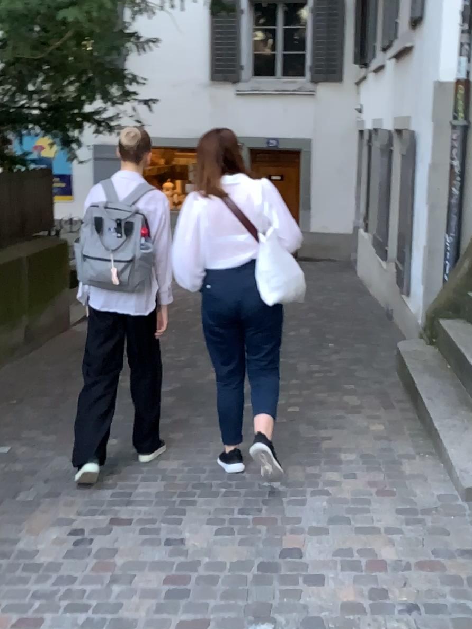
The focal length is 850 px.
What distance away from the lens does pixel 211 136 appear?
12.8ft

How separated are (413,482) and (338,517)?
0.54 m

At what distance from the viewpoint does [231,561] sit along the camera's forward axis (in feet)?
10.6

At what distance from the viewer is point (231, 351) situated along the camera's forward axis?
13.3ft

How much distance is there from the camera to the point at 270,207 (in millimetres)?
3867

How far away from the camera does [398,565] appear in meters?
3.11

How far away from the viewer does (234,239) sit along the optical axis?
388 cm

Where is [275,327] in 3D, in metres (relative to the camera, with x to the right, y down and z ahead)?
(0.19, 0.06, 4.05)

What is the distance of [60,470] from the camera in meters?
4.33

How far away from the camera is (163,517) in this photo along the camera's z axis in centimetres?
366

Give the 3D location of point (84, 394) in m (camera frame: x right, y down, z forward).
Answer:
(-0.74, 0.39, 4.18)

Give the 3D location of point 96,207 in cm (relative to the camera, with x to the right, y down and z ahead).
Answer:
(-66, -50, 399)

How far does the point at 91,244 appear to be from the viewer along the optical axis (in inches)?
157
